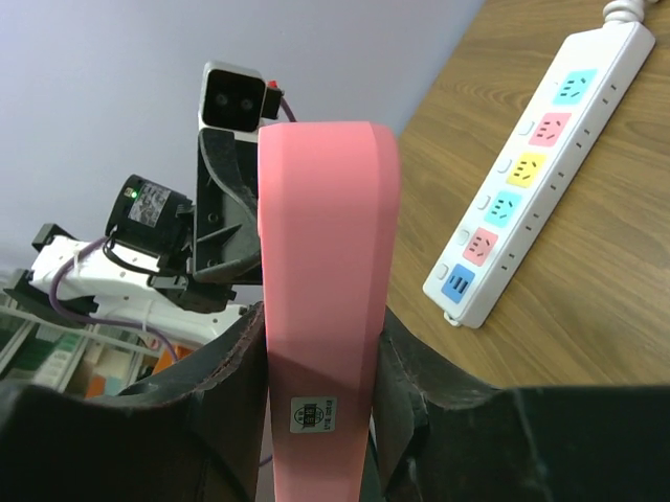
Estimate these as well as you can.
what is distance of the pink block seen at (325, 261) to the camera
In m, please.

0.096 metres

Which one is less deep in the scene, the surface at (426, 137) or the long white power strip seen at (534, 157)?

the long white power strip seen at (534, 157)

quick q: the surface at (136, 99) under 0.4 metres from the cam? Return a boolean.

false

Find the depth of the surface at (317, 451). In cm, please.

13.1 centimetres

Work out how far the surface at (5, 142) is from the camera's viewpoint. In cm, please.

66.6 centimetres

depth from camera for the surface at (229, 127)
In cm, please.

30.1 centimetres

